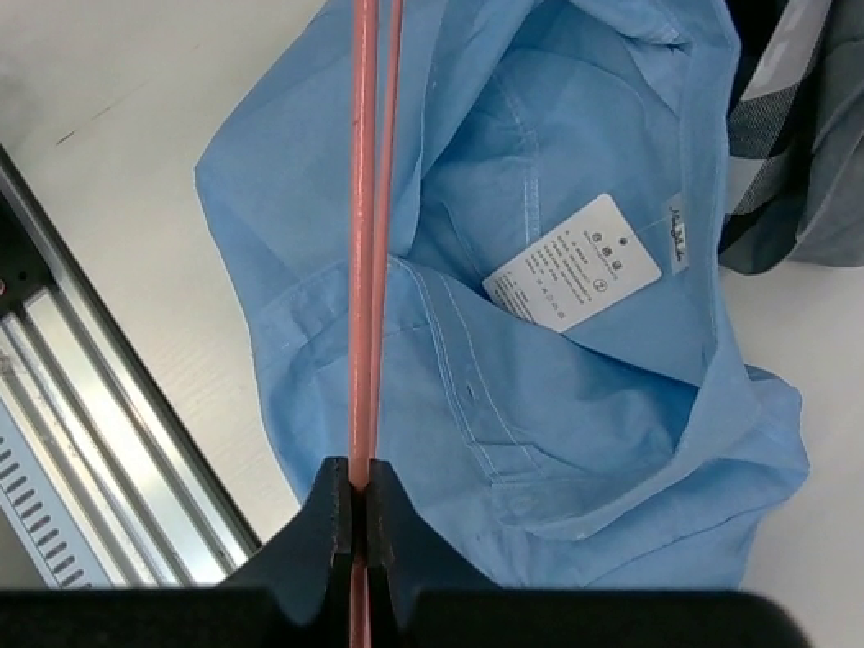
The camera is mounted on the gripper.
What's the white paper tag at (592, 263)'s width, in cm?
Something like 4.9 centimeters.
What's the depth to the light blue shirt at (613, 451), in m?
Roughly 0.308 meters.
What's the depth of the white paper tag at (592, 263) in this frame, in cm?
It's about 32.3 centimeters away.
